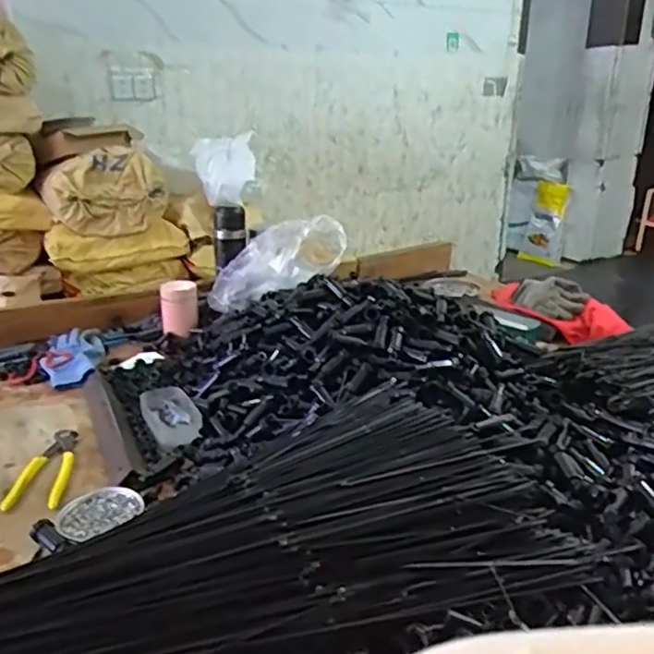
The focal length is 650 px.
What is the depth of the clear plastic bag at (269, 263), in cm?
117.2
